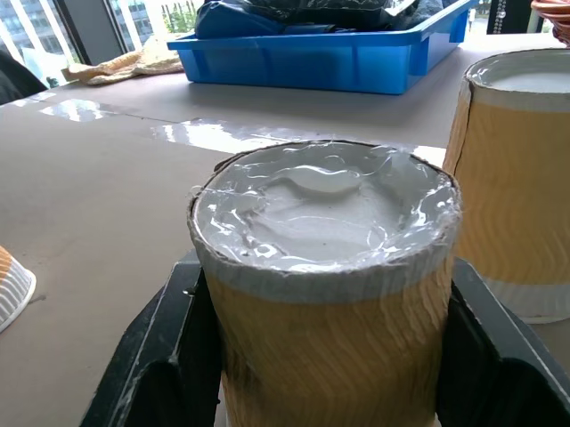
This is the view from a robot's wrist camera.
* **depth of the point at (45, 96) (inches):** 25
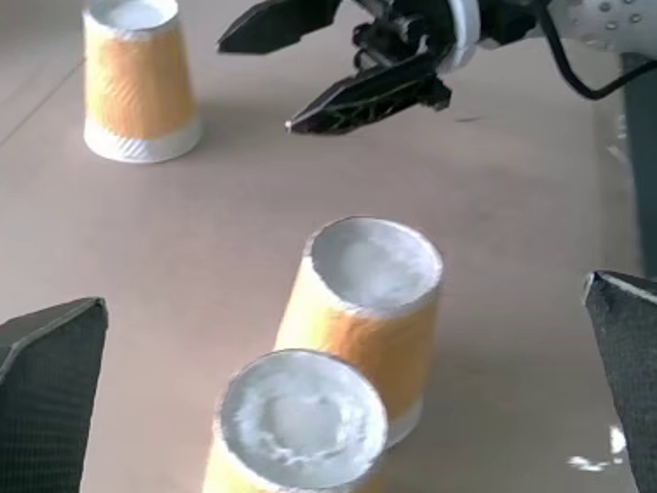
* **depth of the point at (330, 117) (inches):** 13
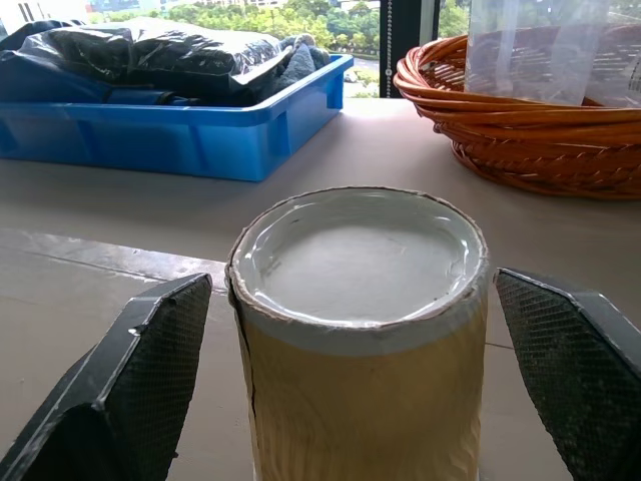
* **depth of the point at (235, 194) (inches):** 12
